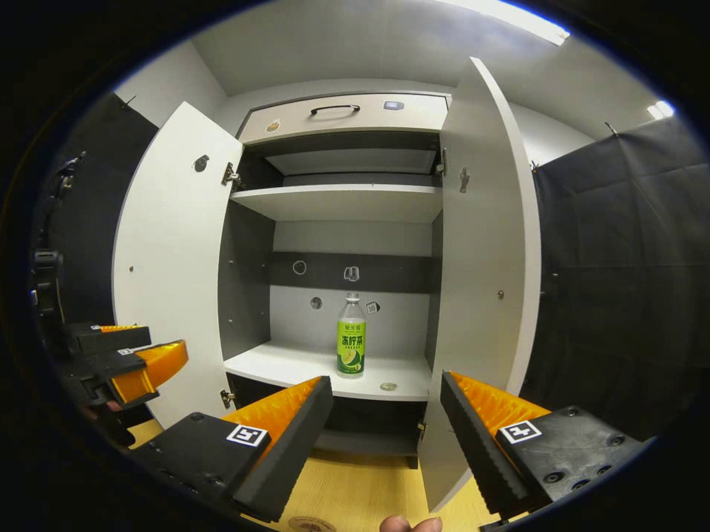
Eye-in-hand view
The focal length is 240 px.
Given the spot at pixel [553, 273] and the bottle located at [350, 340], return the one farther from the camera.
the spot at pixel [553, 273]

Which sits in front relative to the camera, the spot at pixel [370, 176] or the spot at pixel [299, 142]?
the spot at pixel [299, 142]

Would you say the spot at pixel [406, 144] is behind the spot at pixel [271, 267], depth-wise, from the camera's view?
no

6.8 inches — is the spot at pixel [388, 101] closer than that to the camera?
no

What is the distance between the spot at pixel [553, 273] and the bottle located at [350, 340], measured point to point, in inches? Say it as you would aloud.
thirty-seven inches

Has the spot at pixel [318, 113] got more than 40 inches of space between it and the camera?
no

